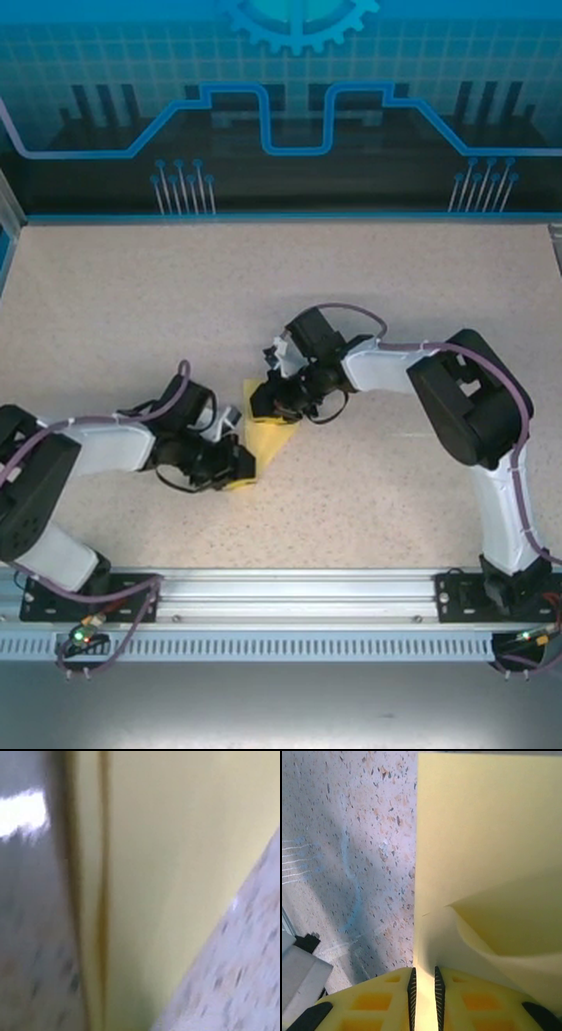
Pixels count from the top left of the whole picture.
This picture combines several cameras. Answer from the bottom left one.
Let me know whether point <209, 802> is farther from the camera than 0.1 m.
Nope
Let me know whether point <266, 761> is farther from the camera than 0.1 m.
Nope
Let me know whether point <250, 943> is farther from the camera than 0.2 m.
Nope
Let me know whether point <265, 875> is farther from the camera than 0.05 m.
Yep
